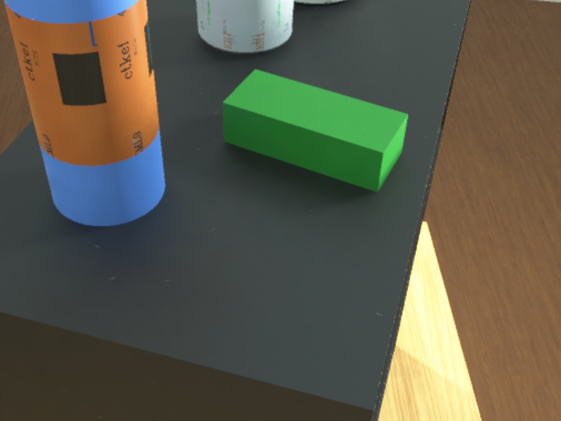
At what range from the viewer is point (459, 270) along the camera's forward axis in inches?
79.25

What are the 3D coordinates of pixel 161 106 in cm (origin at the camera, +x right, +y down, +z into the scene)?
(-7.4, -6.4, 46.5)

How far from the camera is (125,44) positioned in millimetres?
326

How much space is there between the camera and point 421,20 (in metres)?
0.554

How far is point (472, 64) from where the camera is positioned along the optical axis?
2.787 m

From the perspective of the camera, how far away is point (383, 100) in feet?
1.564

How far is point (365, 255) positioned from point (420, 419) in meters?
0.653

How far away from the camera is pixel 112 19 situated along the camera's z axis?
31.4 centimetres

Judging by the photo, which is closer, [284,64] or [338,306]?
[338,306]

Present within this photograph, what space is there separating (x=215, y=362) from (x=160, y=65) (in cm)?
24.4

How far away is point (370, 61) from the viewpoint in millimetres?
510

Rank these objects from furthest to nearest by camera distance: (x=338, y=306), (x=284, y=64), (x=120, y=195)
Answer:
(x=284, y=64)
(x=120, y=195)
(x=338, y=306)

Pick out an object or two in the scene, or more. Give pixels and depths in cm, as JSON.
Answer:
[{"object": "block", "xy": [315, 129], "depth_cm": 40.6}]

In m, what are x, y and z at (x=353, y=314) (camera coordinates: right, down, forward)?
(0.034, 0.048, 0.347)

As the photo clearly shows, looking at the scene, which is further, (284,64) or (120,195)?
(284,64)

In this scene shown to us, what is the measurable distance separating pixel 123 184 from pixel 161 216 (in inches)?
1.20

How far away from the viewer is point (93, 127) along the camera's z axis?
0.344 m

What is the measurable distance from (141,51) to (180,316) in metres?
0.121
